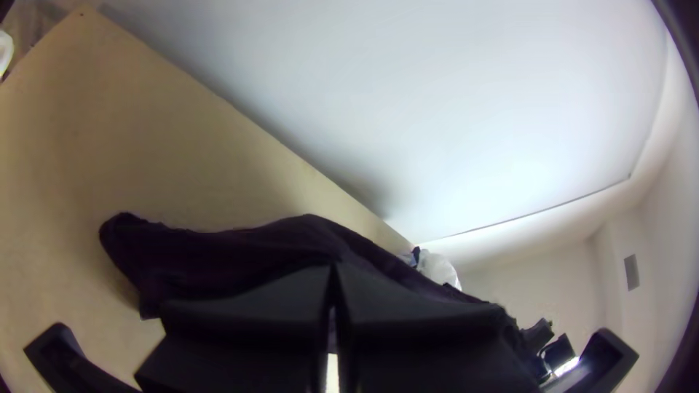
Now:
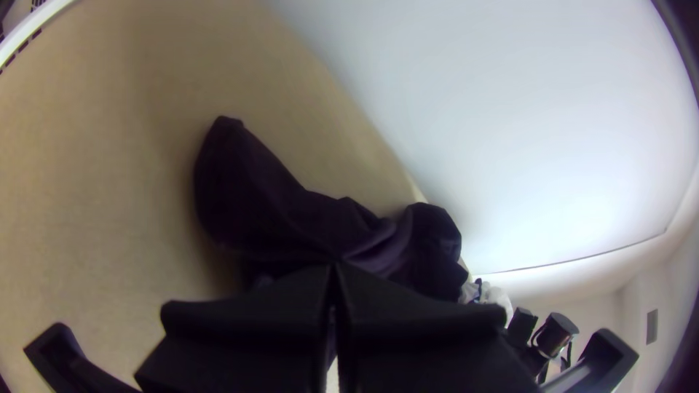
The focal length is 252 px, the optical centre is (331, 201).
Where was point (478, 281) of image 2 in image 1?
[416, 249]
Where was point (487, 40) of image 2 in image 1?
[353, 7]
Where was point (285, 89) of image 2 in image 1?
[148, 111]
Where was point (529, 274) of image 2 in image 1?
[483, 234]
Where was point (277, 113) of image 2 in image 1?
[140, 135]
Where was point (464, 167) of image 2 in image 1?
[370, 139]
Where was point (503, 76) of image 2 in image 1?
[382, 40]
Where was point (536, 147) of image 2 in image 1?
[444, 105]
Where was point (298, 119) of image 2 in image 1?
[160, 135]
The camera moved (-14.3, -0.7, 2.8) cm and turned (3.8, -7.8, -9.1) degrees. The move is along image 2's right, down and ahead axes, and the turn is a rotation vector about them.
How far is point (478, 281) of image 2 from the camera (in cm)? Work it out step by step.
Same point in image 1: (416, 249)
Lens distortion: too large to triangulate
Depth: about 71.8 cm
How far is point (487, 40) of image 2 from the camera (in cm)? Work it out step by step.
Same point in image 1: (353, 7)
Lens distortion: too large to triangulate
Depth: about 31.2 cm
